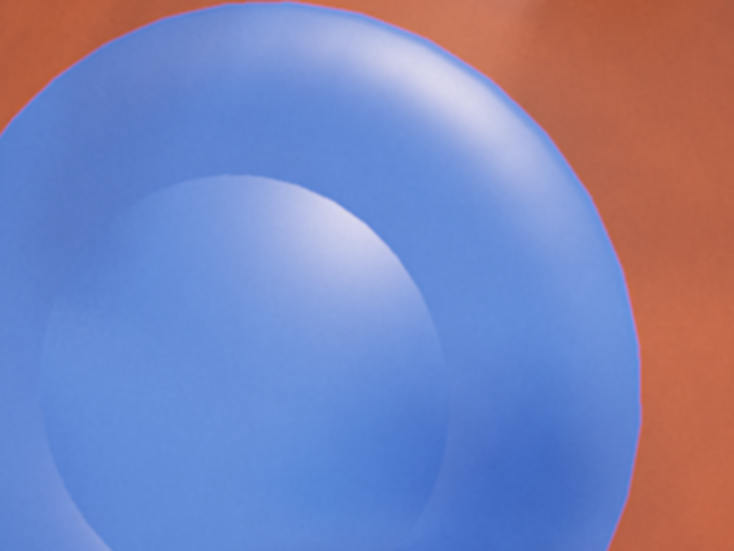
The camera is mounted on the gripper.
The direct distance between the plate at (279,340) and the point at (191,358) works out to 1.0 in.
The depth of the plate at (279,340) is 5.3 in.
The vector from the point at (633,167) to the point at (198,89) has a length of 4.6 in.
